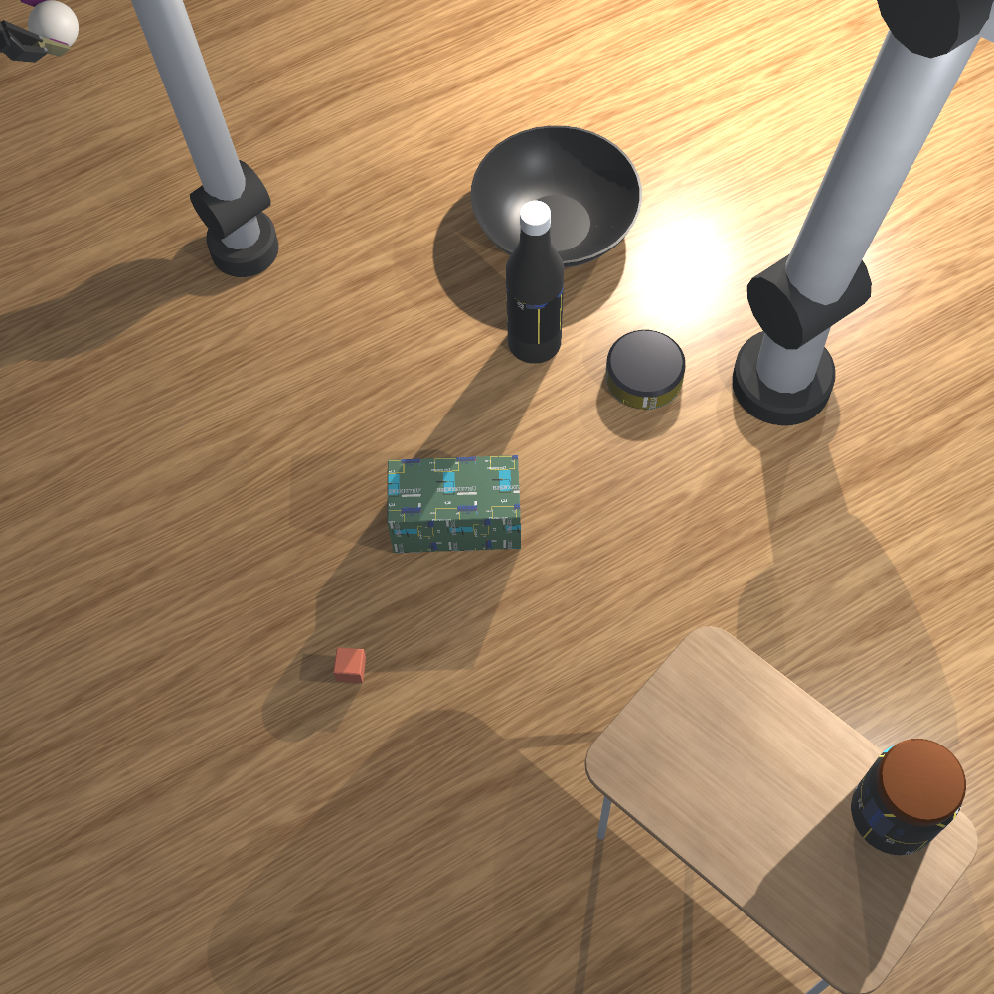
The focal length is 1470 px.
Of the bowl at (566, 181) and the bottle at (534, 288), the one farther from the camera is the bowl.
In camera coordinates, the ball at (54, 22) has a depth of 5.6 feet.
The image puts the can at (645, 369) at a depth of 5.2 feet.
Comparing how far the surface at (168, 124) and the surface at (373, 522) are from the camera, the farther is the surface at (168, 124).
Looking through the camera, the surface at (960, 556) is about 5.0 feet away.
